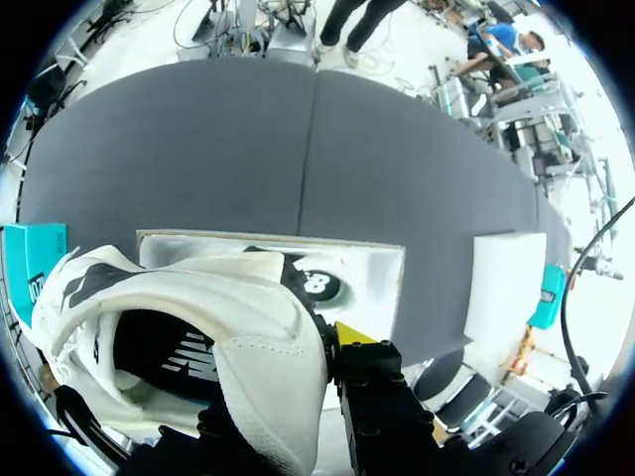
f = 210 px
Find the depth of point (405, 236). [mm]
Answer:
403
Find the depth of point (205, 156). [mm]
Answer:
303
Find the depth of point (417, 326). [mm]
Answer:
435
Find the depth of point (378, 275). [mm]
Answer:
296
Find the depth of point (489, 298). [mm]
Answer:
421
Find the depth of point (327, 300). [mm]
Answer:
315
